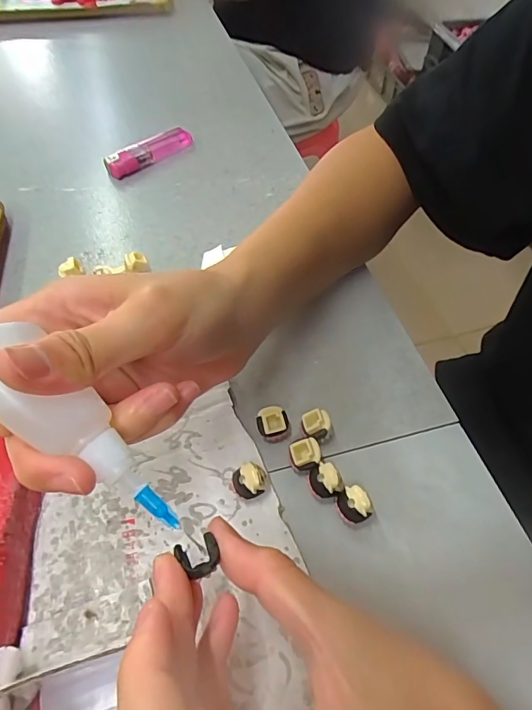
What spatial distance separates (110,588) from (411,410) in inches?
6.84

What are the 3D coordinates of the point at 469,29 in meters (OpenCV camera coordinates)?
(0.765, -1.224, 1.701)

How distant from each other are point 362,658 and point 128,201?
0.34 metres

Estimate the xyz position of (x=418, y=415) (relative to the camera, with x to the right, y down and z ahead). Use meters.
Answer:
(0.085, 0.033, 0.251)

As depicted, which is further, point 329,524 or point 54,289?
point 329,524

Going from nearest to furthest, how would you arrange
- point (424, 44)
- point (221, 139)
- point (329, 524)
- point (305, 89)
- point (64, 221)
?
point (329, 524) → point (64, 221) → point (221, 139) → point (305, 89) → point (424, 44)

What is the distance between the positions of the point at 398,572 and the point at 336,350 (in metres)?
0.13

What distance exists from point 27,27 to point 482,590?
2.431ft

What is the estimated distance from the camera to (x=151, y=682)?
0.341 feet

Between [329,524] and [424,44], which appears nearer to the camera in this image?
[329,524]

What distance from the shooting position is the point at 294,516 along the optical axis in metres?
0.22

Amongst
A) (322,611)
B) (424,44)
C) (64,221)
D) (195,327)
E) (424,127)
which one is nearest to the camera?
(322,611)

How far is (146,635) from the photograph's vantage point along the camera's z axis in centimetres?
11.5

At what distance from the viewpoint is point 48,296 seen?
17.4 centimetres

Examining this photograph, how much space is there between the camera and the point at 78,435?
15.0 centimetres

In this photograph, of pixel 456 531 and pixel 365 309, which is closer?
pixel 456 531

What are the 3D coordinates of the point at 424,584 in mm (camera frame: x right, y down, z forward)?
(71, 102, 202)

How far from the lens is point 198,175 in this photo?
384mm

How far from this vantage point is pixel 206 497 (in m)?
0.22

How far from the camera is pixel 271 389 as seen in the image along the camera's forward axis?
260 mm

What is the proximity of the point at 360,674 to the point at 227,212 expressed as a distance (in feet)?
1.02

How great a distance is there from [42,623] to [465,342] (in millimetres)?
1267

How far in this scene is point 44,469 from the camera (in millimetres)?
144
